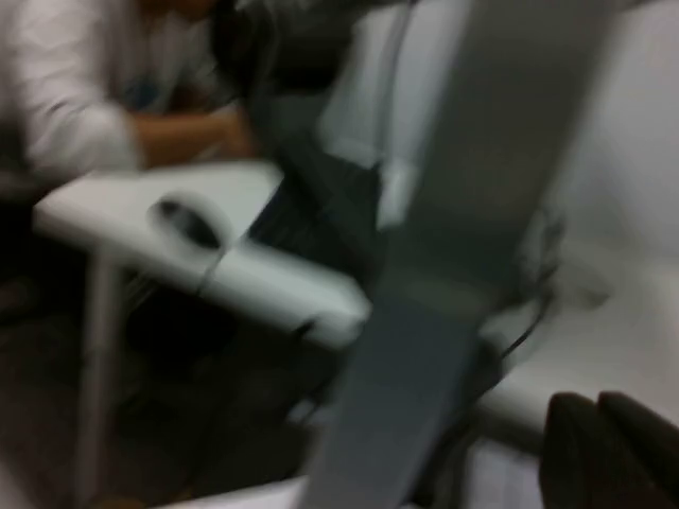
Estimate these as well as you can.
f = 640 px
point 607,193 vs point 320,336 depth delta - 368 mm.
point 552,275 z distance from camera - 1045 mm.
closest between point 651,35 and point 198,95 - Point 651,35.
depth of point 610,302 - 1025 mm.
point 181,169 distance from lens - 984 mm.
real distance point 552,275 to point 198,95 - 676 mm.
